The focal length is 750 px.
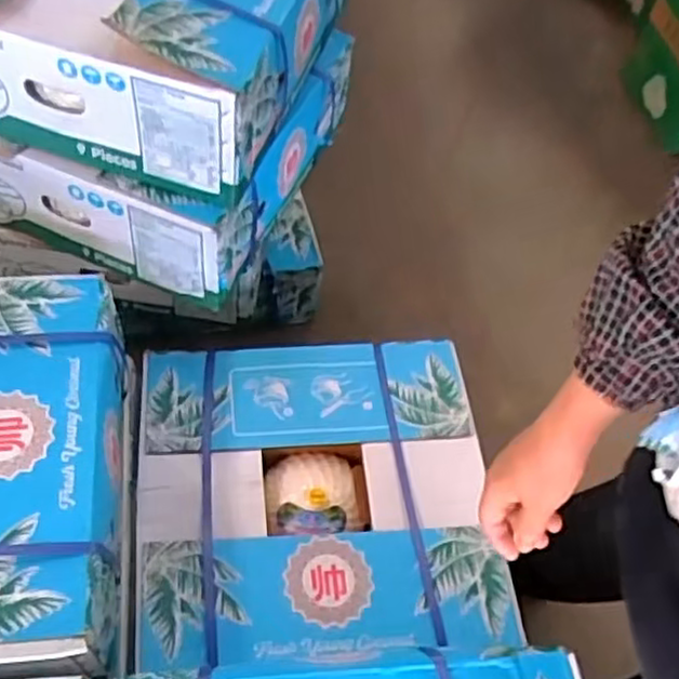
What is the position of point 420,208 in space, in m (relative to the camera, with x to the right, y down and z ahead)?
(0.196, -0.327, 1.904)

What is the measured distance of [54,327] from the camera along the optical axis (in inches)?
33.65

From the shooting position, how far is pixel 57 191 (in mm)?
923

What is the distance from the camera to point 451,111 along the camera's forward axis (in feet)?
6.41

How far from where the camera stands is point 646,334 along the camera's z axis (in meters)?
0.48

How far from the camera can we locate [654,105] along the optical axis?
1.77m

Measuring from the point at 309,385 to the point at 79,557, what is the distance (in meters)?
0.42

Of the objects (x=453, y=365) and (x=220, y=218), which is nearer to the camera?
(x=220, y=218)

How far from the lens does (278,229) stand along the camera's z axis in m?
1.31

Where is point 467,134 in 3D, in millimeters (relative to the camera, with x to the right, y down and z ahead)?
(320, -520, 1950)

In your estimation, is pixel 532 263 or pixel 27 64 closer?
pixel 27 64

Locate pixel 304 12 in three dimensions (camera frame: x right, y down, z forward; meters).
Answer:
(-0.045, -0.399, 0.924)

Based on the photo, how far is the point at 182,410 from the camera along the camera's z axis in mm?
990

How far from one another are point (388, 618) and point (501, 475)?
0.38 meters

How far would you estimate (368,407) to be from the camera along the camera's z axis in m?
1.03

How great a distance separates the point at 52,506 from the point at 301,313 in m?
0.71

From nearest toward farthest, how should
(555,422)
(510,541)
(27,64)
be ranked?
(555,422) < (510,541) < (27,64)

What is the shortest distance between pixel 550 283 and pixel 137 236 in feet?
3.99

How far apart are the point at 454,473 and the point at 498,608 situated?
184mm

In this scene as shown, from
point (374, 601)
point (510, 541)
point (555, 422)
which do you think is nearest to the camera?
point (555, 422)

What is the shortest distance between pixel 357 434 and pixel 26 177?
1.762 feet

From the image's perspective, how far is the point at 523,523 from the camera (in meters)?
0.58
